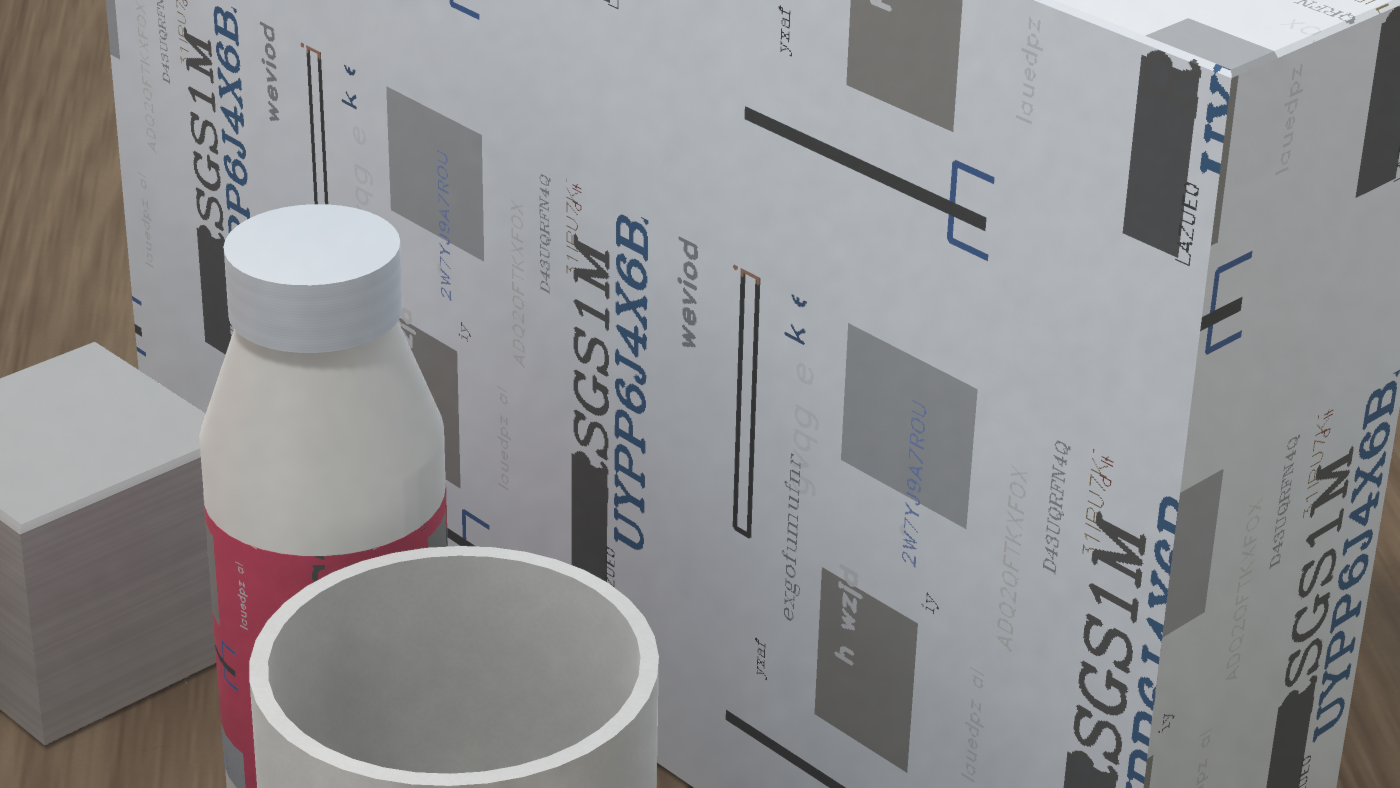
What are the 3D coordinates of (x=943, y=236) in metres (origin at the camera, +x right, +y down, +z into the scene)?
(0.039, -0.025, 0.460)

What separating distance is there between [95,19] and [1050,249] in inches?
20.13

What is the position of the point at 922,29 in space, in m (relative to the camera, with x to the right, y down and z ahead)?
(0.034, -0.056, 0.448)

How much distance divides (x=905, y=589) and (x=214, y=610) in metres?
0.126

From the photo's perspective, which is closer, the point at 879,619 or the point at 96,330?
the point at 879,619

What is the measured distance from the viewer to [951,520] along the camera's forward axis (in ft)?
1.581

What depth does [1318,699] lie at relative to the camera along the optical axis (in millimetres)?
501

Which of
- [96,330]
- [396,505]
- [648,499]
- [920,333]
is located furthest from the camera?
[96,330]

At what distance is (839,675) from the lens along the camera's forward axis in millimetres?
519

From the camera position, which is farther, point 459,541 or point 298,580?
point 459,541

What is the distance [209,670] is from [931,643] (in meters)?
0.174

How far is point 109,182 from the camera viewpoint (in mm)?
791

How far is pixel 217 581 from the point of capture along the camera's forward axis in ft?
1.700

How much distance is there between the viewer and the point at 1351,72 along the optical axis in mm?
428

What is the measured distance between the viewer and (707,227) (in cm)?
50.3

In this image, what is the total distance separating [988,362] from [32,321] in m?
0.337

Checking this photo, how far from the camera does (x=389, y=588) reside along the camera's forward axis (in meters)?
0.498

